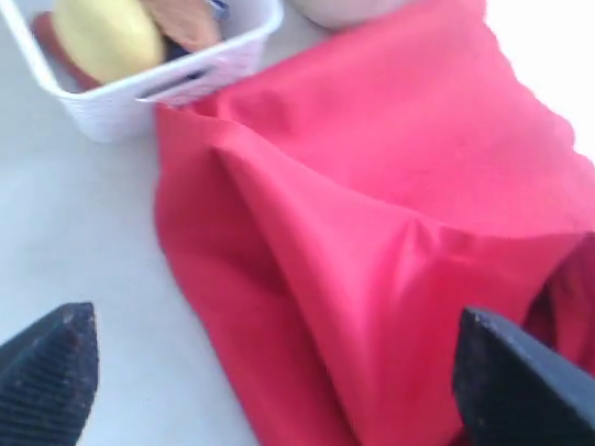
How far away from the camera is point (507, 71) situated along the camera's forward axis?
44.4 cm

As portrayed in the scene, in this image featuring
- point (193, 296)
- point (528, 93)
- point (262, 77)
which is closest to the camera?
point (193, 296)

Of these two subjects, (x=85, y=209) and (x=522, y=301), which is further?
(x=85, y=209)

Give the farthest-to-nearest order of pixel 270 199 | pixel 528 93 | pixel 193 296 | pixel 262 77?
pixel 528 93, pixel 262 77, pixel 193 296, pixel 270 199

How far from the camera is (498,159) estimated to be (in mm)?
424

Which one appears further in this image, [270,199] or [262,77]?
[262,77]

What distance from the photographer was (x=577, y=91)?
0.459 m

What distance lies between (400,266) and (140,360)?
186 mm

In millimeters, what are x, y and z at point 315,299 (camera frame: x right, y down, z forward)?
(10, 44, 315)

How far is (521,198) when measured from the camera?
42.2 centimetres

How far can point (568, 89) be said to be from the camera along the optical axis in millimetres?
458

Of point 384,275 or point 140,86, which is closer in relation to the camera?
point 140,86

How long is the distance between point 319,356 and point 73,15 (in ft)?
0.843

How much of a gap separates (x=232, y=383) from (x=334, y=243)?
11.1 cm

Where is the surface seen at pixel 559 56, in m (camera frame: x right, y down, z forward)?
(0.221, -0.141, 0.465)

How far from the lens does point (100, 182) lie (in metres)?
0.365

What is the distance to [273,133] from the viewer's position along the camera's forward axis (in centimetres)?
38.1

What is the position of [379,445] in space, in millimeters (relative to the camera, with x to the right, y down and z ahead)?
(47, 127, 320)

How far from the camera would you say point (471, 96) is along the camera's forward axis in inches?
16.92

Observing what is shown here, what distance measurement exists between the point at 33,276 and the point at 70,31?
15.4 centimetres

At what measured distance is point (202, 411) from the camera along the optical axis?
34.3 centimetres

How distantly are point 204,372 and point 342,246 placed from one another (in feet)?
0.394

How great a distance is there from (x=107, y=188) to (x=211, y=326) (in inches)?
4.66
